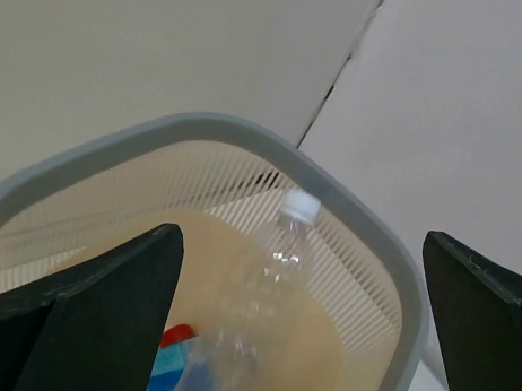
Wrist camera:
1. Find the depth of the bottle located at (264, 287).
0.417 meters
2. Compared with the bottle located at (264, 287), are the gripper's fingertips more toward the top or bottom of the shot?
top
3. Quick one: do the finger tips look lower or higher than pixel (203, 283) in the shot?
higher
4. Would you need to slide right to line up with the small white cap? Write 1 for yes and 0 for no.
0
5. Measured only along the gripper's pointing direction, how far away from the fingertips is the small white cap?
0.151 meters
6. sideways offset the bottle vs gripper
0.045 meters left
